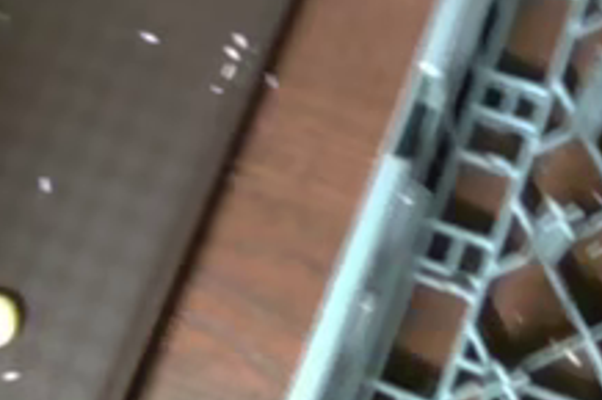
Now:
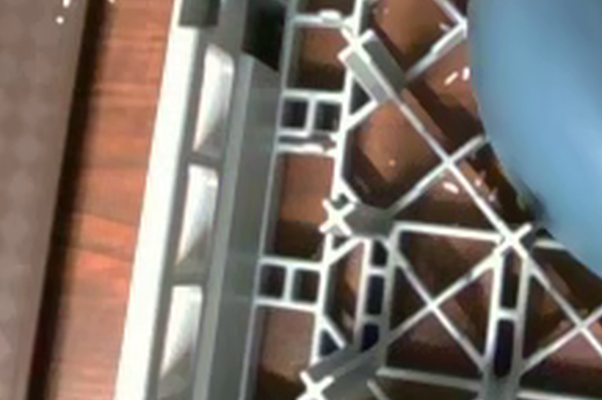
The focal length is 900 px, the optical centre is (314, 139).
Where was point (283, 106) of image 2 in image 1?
[429, 237]
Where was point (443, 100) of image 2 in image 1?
[582, 271]
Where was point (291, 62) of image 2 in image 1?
[446, 195]
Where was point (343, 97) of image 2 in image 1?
[492, 245]
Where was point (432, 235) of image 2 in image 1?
out of view
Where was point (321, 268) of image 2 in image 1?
out of view
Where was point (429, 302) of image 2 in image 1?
out of view
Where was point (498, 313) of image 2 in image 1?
out of view
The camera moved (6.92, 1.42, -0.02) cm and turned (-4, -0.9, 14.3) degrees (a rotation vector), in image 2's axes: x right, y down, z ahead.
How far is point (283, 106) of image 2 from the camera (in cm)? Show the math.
Match in image 1: (429, 237)
Lens distortion: small
Without the rotation = (429, 237) rotated by (4, 0.9, -14.3) degrees = (456, 142)
Parallax in x = 456 - 283 = 173 px
Pixels from centre = 456 - 314 = 142 px
Depth = (focal length · move right - pixels from centre · move ahead) / parallax = (900 · 6.92 - 142 · (-0.02)) / 173 = (6228 - (-2.84)) / 173 = 6230.84 / 173 = 36.0 cm
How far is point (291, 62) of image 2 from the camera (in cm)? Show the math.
Match in image 1: (446, 195)
Lens distortion: small
Without the rotation = (446, 195) rotated by (4, 0.9, -14.3) degrees = (462, 97)
Parallax in x = 462 - 291 = 171 px
Pixels from centre = 462 - 314 = 148 px
Depth = (focal length · move right - pixels from centre · move ahead) / parallax = (900 · 6.92 - 148 · (-0.02)) / 171 = (6228 - (-2.96)) / 171 = 6230.96 / 171 = 36.4 cm
